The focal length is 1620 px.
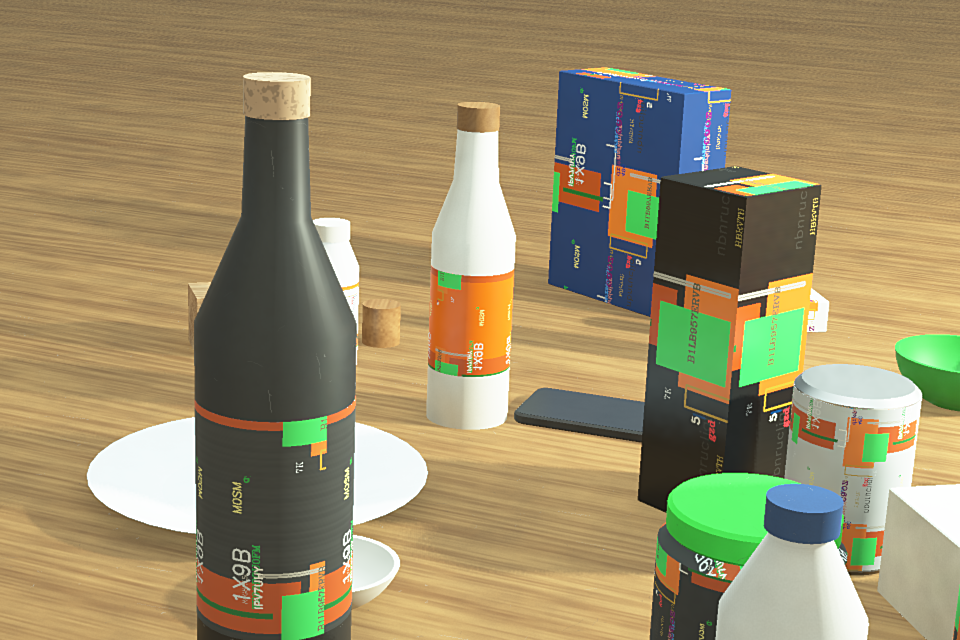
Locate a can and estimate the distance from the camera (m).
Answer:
(854,447), 0.928 m

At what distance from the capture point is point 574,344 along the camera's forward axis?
4.537 ft

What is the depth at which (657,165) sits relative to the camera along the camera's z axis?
4.717 ft

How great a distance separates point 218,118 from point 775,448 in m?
1.576

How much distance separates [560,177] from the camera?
1.536m

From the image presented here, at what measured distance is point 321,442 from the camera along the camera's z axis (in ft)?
2.441

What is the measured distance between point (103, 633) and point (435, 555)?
0.673 ft

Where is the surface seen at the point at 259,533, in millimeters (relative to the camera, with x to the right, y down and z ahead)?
(-102, 99, 747)

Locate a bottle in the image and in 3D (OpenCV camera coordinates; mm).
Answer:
(275,400), at (-92, 36, 729)

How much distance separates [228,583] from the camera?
0.758 meters

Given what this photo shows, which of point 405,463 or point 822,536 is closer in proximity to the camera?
point 822,536

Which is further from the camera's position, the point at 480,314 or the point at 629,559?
the point at 480,314

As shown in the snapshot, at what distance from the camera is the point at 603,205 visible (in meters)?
1.498

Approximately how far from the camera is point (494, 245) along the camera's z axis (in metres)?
1.135

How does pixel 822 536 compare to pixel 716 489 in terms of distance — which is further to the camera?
pixel 716 489

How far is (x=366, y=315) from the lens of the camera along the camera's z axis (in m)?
1.349

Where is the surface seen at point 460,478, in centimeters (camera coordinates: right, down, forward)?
(-1.3, 10.6, 107.8)

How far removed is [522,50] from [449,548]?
2.561m

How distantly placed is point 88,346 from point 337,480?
24.51 inches
